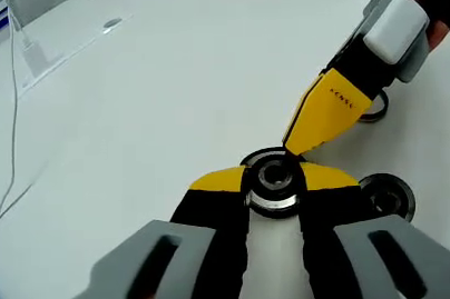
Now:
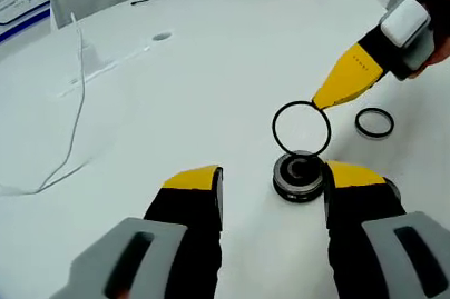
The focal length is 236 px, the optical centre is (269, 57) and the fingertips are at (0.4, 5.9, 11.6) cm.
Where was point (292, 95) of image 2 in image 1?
[257, 85]
